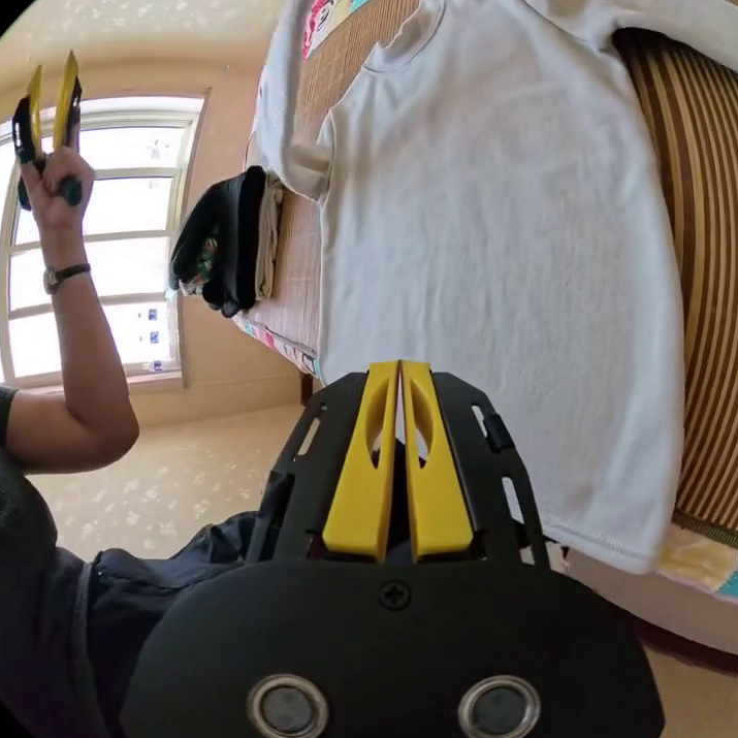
What's the depth to the surface at (458,570)? A rough figure will do. Tell me briefly.

It's about 0.05 metres away.

How far apart, point to point, are the surface at (315,483) and the surface at (350,266)? A rough figure will do. Tell me briefly.

Close to 0.38 metres.

Does the gap between the lens and the surface at (596,250) exceed 0.27 metres?

No

If I'm looking through this camera, how far away is the surface at (628,221)? A rough figure will do. Tell me briefly.

It's about 0.13 metres away.

